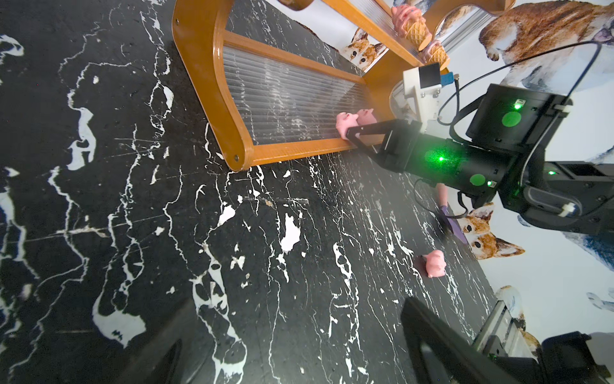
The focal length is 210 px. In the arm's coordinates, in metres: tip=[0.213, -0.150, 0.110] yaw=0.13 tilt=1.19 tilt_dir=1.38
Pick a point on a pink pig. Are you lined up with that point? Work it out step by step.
Pink pig: at (436, 264)
Going straight down, the gripper lands at: (216, 324)
Offset right in the image ≈ 0.368 m
Offset up in the image ≈ 0.101 m
Image right, in the arm's axes = (cos(yaw), sin(yaw)) = (cos(0.13), sin(0.13)) = (0.992, 0.130)
Image up, in the arm's axes = (-sin(yaw), cos(yaw)) = (-0.130, 0.992)
Move = offset right × image right + offset up × image up = 0.368 × (0.992, 0.130) + 0.101 × (-0.130, 0.992) = (0.352, 0.148) m
New position = tip + move = (0.213, -0.150) + (0.352, 0.148) = (0.565, -0.002) m
Distance to move = √(0.352² + 0.148²) = 0.382 m
Lined up (within 0.02 m)? 0.382 ≥ 0.02, so no
